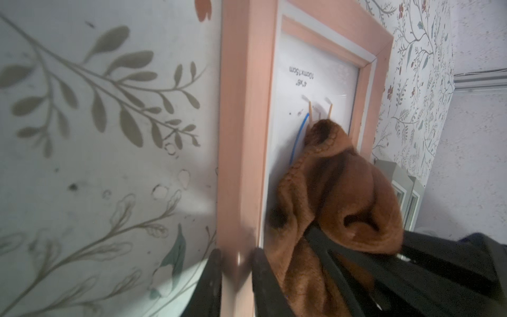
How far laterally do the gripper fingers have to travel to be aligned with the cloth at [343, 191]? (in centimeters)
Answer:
From here, 6.2 centimeters right.
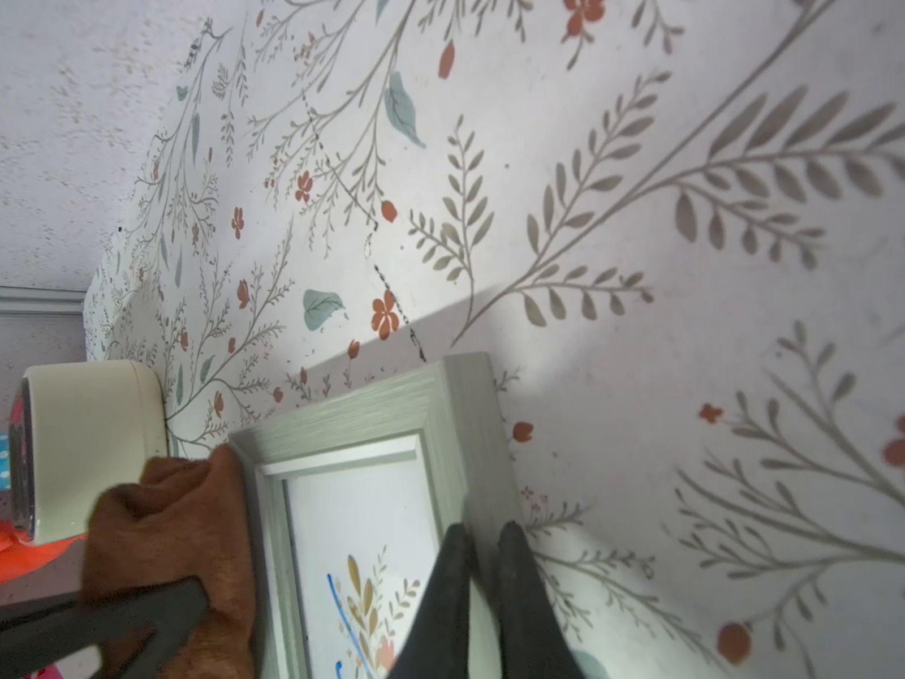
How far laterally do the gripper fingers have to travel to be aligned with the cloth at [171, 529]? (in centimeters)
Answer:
From here, 11.7 centimeters left.
